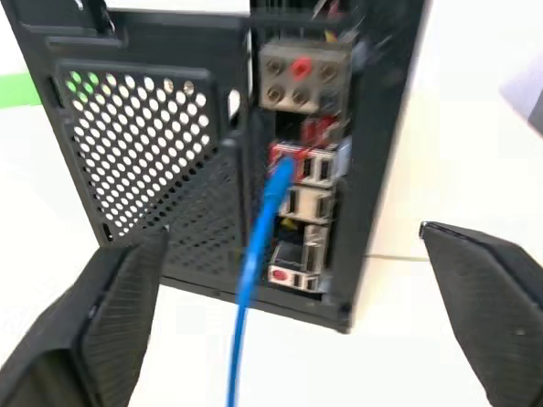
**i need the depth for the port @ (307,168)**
17.3 cm.

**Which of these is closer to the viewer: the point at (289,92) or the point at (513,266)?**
The point at (513,266).

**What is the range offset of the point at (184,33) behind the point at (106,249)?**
6.6 cm.

